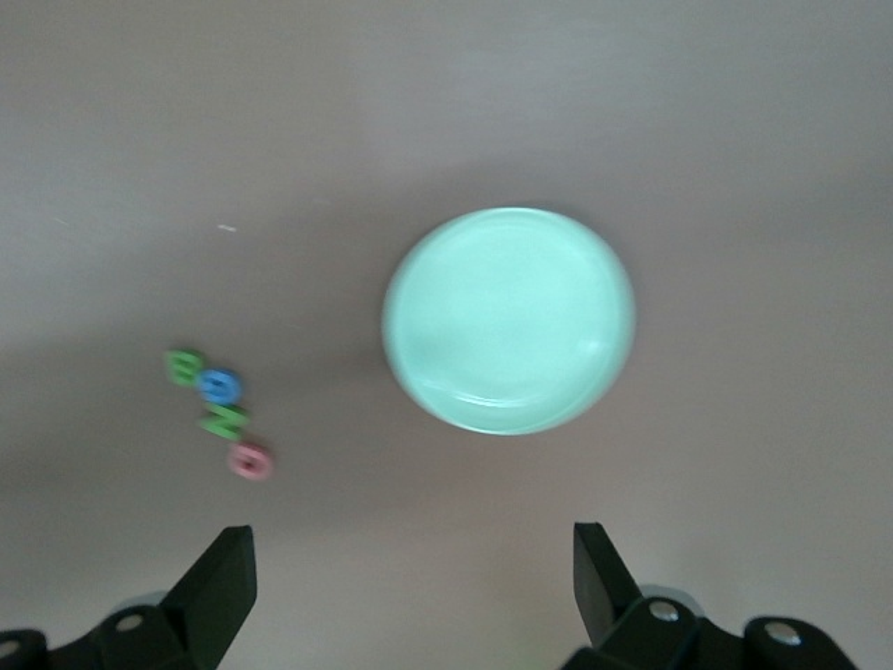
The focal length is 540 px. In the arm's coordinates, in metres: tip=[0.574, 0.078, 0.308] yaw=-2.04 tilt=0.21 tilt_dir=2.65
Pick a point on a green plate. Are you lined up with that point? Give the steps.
Green plate: pixel (509, 320)
Going straight down, the gripper lands at: (434, 291)
Offset right in the picture ≈ 0.065 m
Offset up in the picture ≈ -0.028 m
Picture right, in the arm's axes = (cos(yaw), sin(yaw)) = (cos(-2.04), sin(-2.04)) = (-0.452, -0.892)
Picture up, in the arm's axes = (-sin(yaw), cos(yaw)) = (0.892, -0.452)
Move = offset right × picture right + offset up × picture up = 0.065 × (-0.452, -0.892) + (-0.028) × (0.892, -0.452) = (-0.054, -0.045) m
Goal = tip + move = (0.574, 0.078) + (-0.054, -0.045) = (0.520, 0.033) m
Distance to move = √((-0.054)² + (-0.045)²) = 0.070 m
Lined up (within 0.02 m)? 0.070 ≥ 0.02, so no
